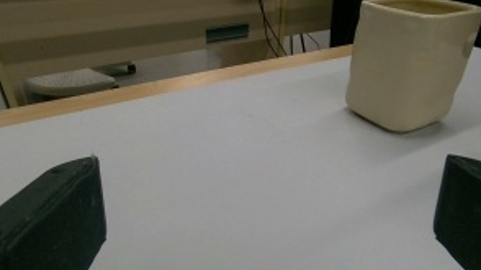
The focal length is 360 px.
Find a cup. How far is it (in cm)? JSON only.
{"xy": [418, 30], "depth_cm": 27.8}
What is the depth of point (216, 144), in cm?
32.0
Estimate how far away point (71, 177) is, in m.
0.081
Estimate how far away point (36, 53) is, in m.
1.268
